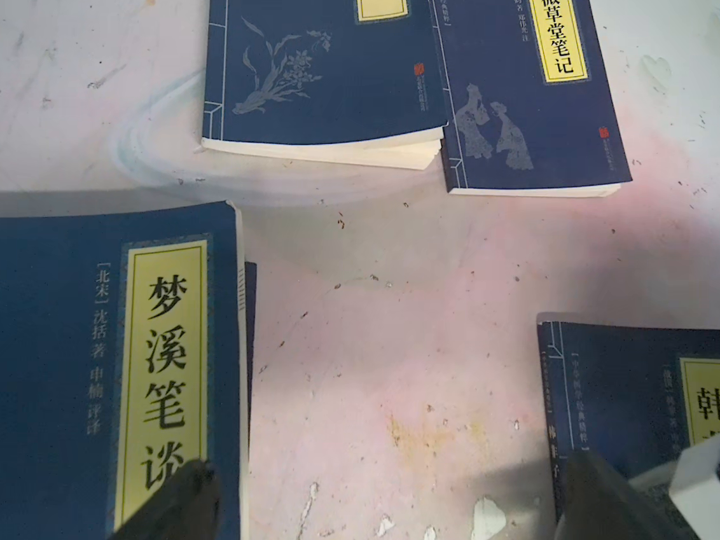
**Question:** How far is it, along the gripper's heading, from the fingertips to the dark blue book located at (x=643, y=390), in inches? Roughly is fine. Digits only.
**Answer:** 5

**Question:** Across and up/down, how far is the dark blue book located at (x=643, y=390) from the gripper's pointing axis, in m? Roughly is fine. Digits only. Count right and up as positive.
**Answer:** 0.15, -0.11

